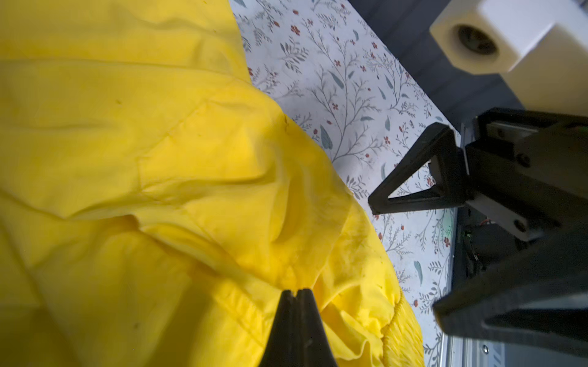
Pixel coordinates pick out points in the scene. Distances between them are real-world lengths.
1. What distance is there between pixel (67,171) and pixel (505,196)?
Roughly 26.0 centimeters.
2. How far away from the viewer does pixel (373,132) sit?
It's 31.6 centimeters away.
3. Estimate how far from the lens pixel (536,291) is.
I'd say 6.7 centimeters.
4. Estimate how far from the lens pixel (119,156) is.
That's 13.0 centimeters.
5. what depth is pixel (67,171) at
The camera is 11.2 centimeters from pixel (67,171).
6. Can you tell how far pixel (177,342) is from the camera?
Somewhere near 11.3 centimeters.
